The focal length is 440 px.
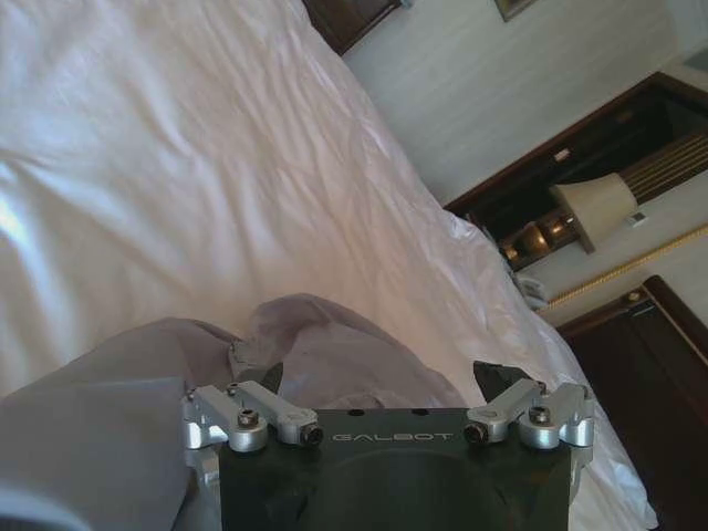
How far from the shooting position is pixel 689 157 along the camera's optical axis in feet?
8.148

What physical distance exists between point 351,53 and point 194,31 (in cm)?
285.0

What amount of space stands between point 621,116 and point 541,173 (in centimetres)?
67.2

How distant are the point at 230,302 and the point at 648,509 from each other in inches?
72.65

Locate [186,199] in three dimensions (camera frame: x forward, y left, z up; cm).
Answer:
(36.7, 14.4, 6.0)

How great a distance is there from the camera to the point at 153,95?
0.396m

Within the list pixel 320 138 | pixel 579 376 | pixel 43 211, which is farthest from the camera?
pixel 579 376

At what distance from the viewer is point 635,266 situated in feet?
7.465

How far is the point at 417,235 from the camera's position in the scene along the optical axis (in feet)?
3.468

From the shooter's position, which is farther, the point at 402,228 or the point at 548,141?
the point at 548,141

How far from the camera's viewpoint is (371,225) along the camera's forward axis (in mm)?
779

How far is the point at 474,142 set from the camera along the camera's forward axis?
3.541 meters

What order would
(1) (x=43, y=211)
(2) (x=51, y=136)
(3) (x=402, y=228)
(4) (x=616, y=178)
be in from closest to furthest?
(1) (x=43, y=211)
(2) (x=51, y=136)
(3) (x=402, y=228)
(4) (x=616, y=178)

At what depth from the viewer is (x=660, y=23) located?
9.974ft

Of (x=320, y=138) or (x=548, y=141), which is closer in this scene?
(x=320, y=138)

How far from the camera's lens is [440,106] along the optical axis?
11.046 ft

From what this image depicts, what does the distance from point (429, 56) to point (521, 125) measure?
0.932 metres

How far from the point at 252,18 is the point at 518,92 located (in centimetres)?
299.7

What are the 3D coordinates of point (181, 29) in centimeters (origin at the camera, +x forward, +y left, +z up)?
(52.5, 21.2, 29.3)

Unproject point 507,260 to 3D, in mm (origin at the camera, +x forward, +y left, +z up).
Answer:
(2569, -889, 59)

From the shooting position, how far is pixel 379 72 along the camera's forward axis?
321.1 centimetres

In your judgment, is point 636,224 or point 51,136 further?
point 636,224

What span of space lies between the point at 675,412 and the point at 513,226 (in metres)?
2.120
